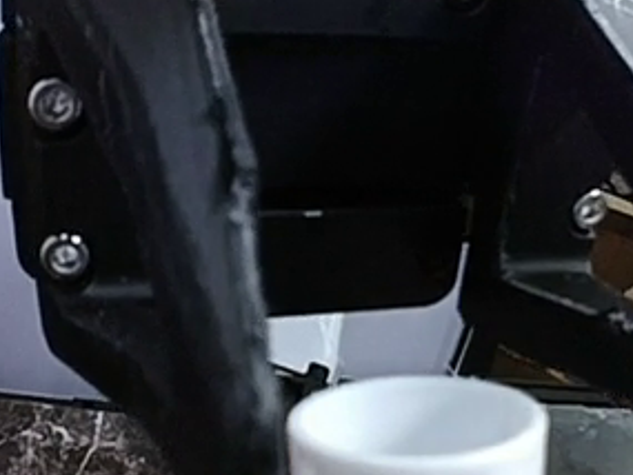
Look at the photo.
How far off is the surface at (x=418, y=92) from the surface at (x=416, y=145) (millimetres)?
9 mm.
the camera and the surface at (x=418, y=92) less than 53 mm apart?
[a] No [b] Yes
a
How much distance separates the camera from the surface at (x=454, y=209)?
[a] 1248 mm [b] 127 mm [c] 583 mm [d] 273 mm
b
Need depth of the surface at (x=29, y=12) from the camera.
[a] 207 mm [b] 99 mm [c] 906 mm [d] 433 mm
b
What's the length of the vector from the surface at (x=29, y=12) to the surface at (x=403, y=85)?
[a] 57 mm [b] 224 mm [c] 113 mm [d] 444 mm
a
which one is more distant the surface at (x=465, y=422) or the surface at (x=403, y=85)
[a] the surface at (x=465, y=422) [b] the surface at (x=403, y=85)
b
Please compare the surface at (x=416, y=145) and the surface at (x=143, y=465) and say which is nearer to the camera.
[a] the surface at (x=416, y=145) [b] the surface at (x=143, y=465)
a
